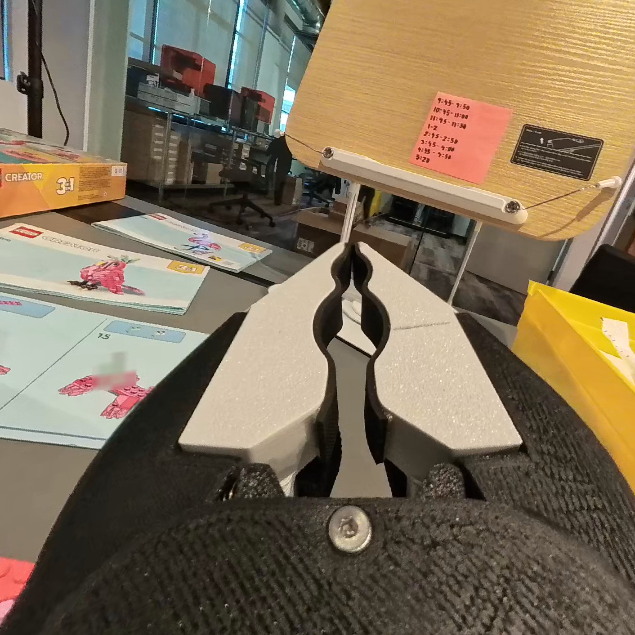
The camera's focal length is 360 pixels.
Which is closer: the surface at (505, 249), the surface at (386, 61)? The surface at (386, 61).
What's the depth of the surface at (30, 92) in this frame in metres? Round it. Approximately 0.8 meters.
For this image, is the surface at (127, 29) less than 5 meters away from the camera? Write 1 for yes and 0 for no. 1
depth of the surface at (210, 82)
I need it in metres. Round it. Approximately 3.8 meters.
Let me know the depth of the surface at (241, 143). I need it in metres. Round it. Approximately 4.6 meters.
